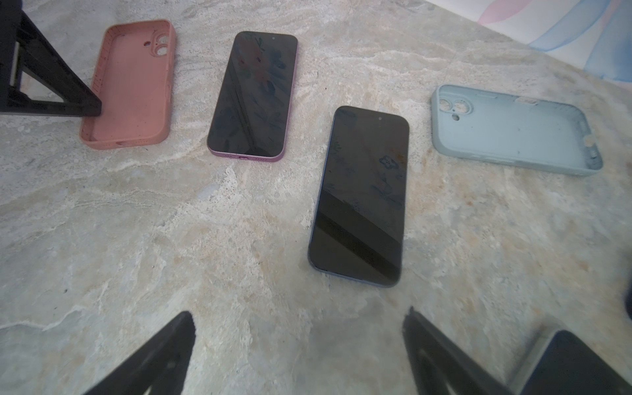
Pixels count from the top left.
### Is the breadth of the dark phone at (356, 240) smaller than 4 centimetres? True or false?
False

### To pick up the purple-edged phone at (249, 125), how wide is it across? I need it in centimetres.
6.9 centimetres

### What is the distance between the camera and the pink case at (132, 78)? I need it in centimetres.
23.1 centimetres

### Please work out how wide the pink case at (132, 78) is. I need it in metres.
0.081 metres

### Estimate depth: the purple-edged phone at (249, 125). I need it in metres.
0.207 metres

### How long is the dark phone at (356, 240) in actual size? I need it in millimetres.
145 millimetres

